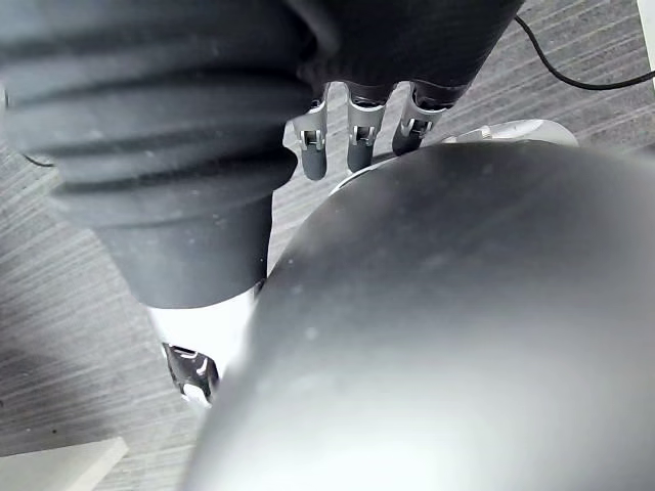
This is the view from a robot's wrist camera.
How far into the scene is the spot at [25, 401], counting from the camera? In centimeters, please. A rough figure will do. 105 centimeters
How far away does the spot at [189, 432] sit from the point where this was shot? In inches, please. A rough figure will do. 36 inches
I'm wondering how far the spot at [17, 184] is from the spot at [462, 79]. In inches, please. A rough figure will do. 44 inches
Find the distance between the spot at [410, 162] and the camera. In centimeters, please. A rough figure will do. 7 centimeters
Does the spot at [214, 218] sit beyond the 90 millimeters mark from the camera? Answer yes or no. no
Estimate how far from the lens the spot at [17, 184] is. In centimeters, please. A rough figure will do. 81 centimeters
